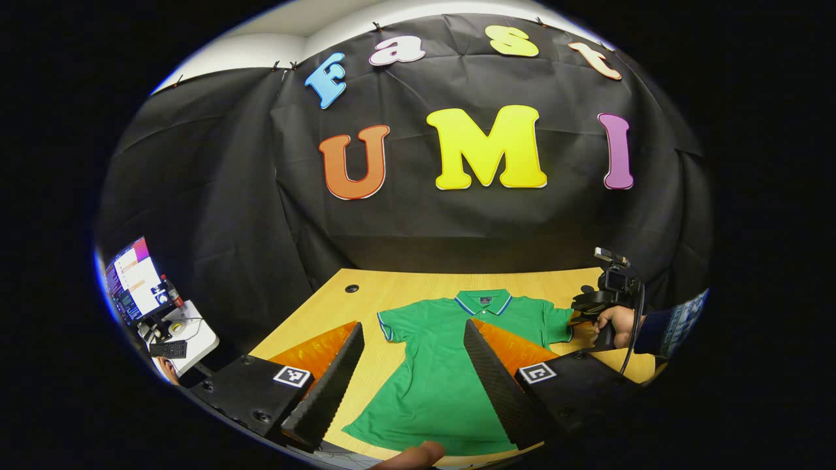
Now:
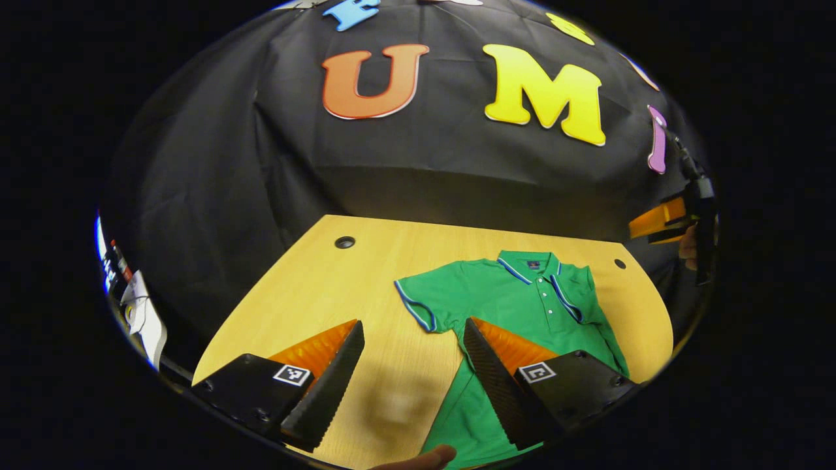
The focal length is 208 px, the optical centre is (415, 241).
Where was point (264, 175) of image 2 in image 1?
[293, 238]
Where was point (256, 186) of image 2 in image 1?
[288, 246]
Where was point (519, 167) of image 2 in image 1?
[470, 224]
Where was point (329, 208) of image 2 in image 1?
[344, 264]
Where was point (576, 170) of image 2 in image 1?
[523, 215]
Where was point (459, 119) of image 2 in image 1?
[419, 192]
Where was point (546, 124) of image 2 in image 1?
[485, 182]
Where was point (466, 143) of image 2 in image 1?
[426, 212]
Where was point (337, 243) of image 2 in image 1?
[347, 289]
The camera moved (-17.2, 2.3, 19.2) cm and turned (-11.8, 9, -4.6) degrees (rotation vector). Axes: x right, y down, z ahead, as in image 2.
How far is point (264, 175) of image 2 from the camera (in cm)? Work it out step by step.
Match in image 1: (293, 238)
Lens distortion: too large to triangulate
Depth by eye ≈ 53.0 cm
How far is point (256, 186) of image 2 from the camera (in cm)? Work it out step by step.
Match in image 1: (288, 246)
Lens distortion: too large to triangulate
Depth by eye ≈ 51.8 cm
